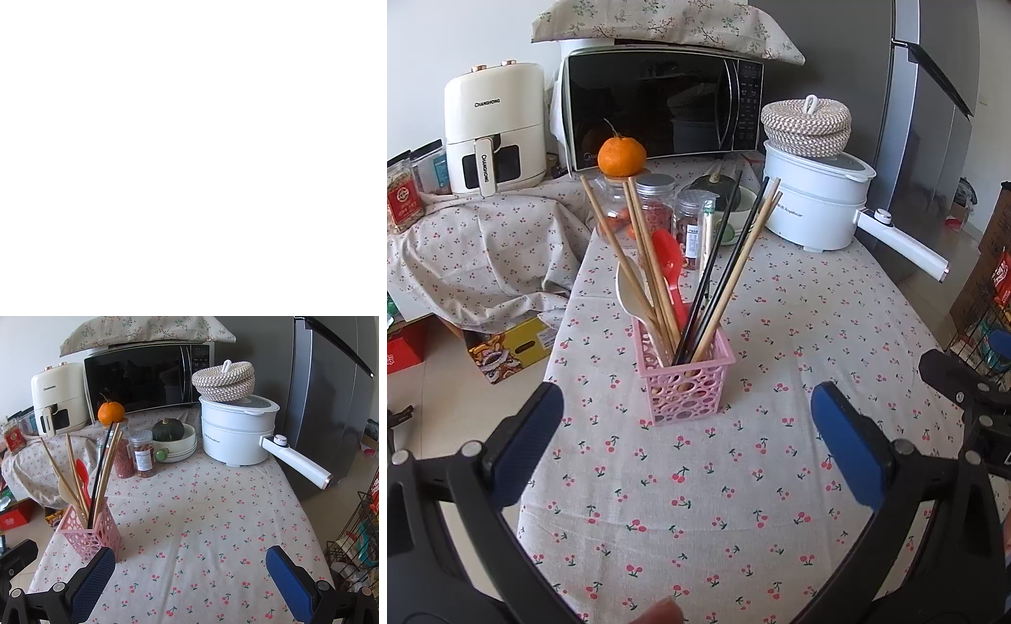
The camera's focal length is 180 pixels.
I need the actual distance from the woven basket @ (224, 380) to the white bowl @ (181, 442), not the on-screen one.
8.0 inches.
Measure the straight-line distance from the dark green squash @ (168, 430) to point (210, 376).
7.7 inches.
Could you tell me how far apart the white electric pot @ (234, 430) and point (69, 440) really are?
14.5 inches.
